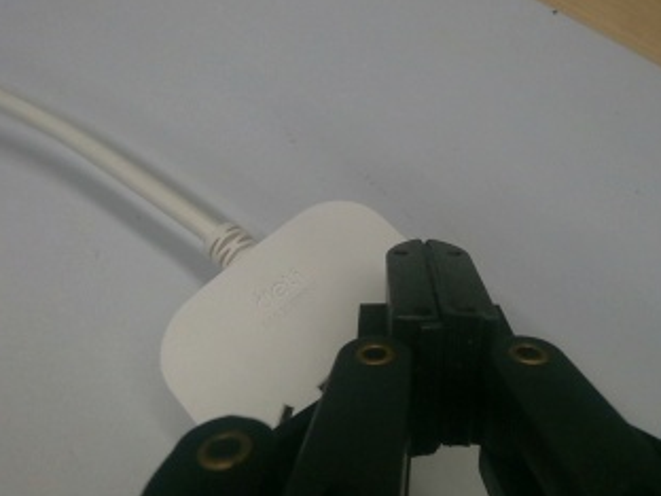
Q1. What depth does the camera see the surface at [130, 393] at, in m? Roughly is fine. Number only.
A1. 0.14

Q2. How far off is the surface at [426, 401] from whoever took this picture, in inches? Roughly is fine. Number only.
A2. 3

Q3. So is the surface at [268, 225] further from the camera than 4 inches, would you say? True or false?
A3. true

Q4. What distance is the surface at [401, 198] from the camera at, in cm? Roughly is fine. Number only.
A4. 16

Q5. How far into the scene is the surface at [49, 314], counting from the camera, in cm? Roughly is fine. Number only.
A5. 15

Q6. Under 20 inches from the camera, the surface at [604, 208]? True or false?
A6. true

